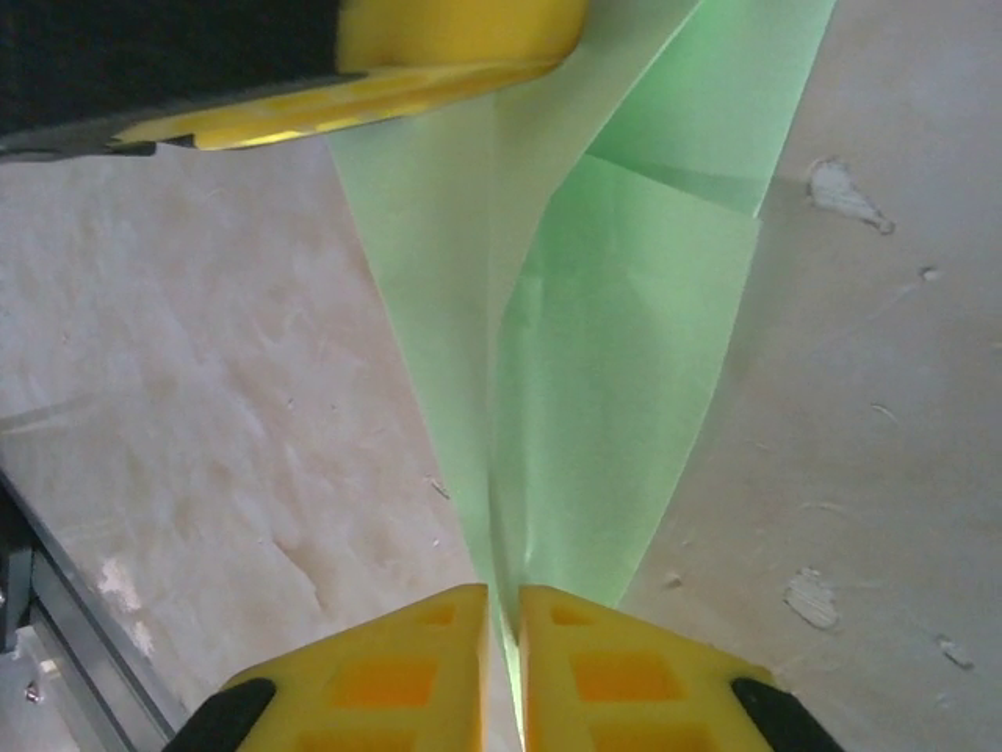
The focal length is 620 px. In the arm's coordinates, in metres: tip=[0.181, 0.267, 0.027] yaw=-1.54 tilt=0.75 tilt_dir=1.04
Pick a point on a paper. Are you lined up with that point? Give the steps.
Paper: at (627, 345)
Spot straight below the gripper: (565, 580)
Gap right in the image ~ 0.011 m
Gap up in the image ~ 0.041 m
Image right, in the arm's axes = (cos(yaw), sin(yaw)) = (cos(-1.54), sin(-1.54)) = (0.031, -1.000)
Image up, in the arm's axes = (-sin(yaw), cos(yaw)) = (1.000, 0.031)
Move = gap right * image right + gap up * image up = 0.011 * (0.031, -1.000) + 0.041 * (1.000, 0.031) = (0.041, -0.010) m
Goal = tip + move = (0.181, 0.267) + (0.041, -0.010) = (0.222, 0.257) m
Distance to move = sqrt(0.041**2 + (-0.010)**2) = 0.042 m
Lined up (within 0.02 m)? 0.042 >= 0.02, so no
